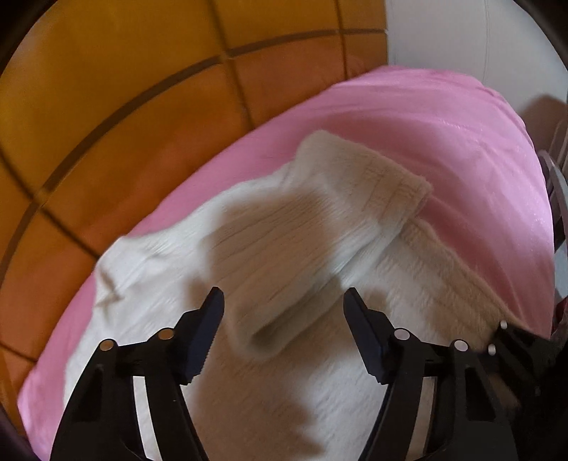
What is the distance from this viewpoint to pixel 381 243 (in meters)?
0.143

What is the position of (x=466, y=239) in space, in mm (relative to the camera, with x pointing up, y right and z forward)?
(-3, 178, 158)

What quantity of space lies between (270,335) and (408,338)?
86 millimetres

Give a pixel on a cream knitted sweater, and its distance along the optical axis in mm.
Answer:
(141,255), 205 mm

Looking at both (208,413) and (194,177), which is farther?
(194,177)

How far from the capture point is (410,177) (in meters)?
0.141

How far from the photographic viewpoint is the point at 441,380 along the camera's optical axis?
0.052 meters

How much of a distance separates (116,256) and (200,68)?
31.9 centimetres

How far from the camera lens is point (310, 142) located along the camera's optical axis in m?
0.192

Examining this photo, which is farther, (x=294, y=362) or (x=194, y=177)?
(x=194, y=177)

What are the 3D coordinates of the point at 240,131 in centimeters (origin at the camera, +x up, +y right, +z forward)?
(20.2, -8.2, 38.0)

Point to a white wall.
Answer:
[461, 35]

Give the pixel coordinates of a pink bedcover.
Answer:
(461,141)

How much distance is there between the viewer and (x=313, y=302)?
137mm

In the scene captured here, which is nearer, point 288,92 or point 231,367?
point 231,367

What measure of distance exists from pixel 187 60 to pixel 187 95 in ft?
0.218

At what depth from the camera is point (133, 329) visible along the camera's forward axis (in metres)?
0.162

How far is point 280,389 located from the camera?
0.381 feet

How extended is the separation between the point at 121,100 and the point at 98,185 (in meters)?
0.143

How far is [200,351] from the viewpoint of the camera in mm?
76
